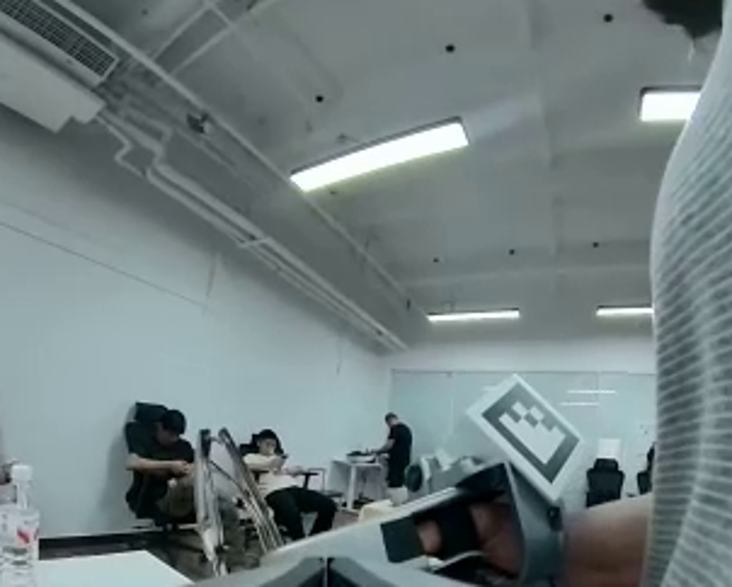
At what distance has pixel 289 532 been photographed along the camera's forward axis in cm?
246.8

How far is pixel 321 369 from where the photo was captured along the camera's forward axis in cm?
476.4

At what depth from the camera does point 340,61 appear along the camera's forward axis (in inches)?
103.29

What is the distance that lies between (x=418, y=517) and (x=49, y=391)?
2888mm

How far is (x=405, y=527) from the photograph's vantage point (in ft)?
0.468

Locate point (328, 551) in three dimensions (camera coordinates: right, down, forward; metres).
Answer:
(-0.014, 0.108, 0.129)

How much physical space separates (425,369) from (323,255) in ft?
8.581

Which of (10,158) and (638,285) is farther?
(638,285)

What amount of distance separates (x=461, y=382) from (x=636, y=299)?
3.022 metres

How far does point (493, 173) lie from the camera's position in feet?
11.860

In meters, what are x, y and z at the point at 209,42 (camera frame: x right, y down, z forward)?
(-0.970, -1.725, 2.169)

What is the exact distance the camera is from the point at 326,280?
163.19 inches

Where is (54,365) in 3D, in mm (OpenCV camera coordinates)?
(-2180, 410, 2001)

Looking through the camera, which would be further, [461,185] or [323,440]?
[323,440]

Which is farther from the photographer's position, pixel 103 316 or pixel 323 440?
pixel 323 440

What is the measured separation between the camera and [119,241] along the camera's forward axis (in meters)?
2.611

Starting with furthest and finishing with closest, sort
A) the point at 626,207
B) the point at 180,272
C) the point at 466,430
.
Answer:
the point at 626,207 → the point at 180,272 → the point at 466,430

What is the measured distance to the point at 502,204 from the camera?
4.058m

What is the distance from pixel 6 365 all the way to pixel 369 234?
407.8 centimetres

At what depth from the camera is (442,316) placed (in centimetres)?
564.0

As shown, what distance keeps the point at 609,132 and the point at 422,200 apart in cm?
194.0

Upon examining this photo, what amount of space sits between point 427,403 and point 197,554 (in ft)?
13.450

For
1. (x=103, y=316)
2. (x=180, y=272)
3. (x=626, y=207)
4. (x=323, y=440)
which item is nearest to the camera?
(x=103, y=316)
